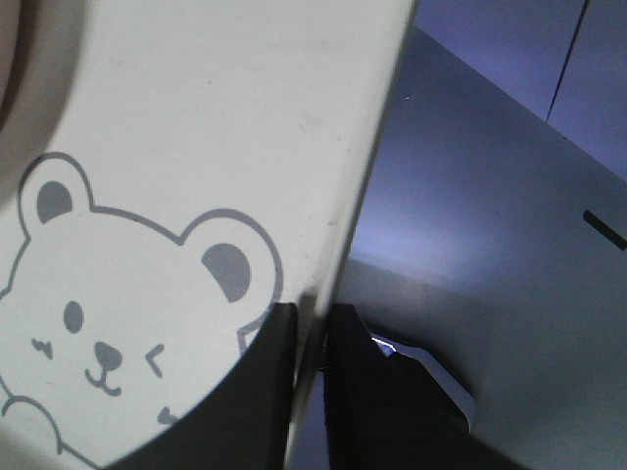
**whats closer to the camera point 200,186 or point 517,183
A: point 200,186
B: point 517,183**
A: point 200,186

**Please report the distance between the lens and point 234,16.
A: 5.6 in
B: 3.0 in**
A: 5.6 in

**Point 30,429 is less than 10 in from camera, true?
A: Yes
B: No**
A: Yes

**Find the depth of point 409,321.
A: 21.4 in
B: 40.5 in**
B: 40.5 in

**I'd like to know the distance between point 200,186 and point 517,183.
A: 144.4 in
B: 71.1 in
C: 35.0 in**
C: 35.0 in

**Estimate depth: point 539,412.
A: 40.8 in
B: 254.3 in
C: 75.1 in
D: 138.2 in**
A: 40.8 in

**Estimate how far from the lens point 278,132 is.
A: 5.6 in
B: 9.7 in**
A: 5.6 in

